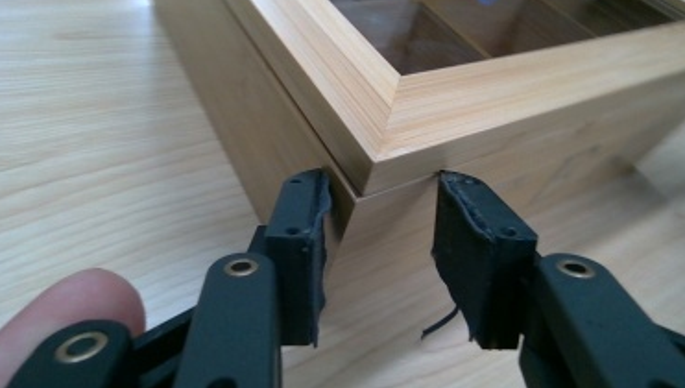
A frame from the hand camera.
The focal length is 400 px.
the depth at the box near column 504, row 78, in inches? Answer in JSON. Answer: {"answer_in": 4.5}
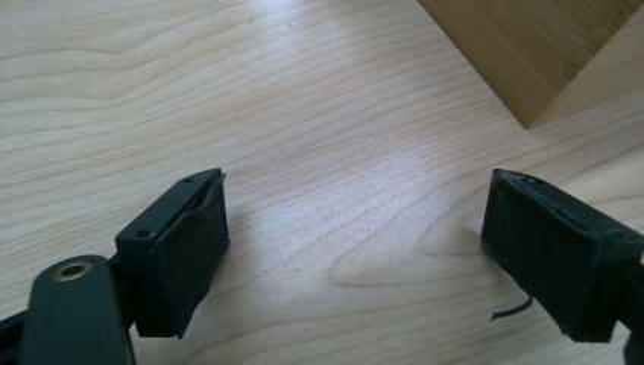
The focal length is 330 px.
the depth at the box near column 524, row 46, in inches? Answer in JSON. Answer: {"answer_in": 4.2}
